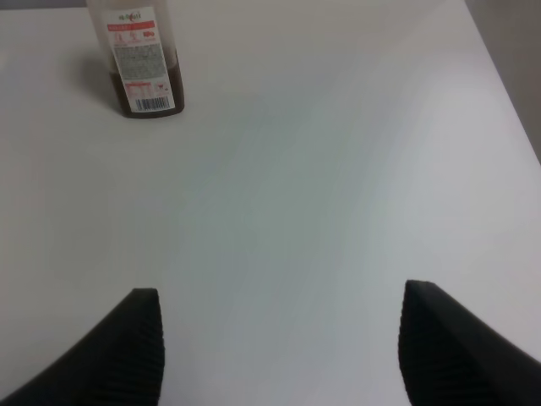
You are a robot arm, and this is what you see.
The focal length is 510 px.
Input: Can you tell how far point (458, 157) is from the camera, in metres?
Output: About 0.469 m
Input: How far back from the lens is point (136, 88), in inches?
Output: About 18.5 in
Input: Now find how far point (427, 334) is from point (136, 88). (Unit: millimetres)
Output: About 417 mm
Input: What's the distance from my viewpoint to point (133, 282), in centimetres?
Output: About 39.1 cm
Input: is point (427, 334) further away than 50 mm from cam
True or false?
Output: True
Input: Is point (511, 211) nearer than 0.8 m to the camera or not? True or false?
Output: True
